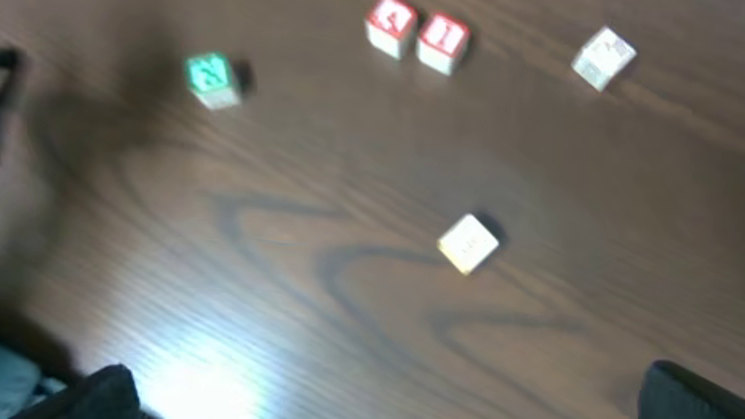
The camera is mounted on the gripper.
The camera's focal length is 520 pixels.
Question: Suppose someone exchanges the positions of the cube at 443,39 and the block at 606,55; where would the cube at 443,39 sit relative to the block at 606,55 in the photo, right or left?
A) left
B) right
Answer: B

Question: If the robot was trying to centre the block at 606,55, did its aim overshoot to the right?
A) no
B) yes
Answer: A

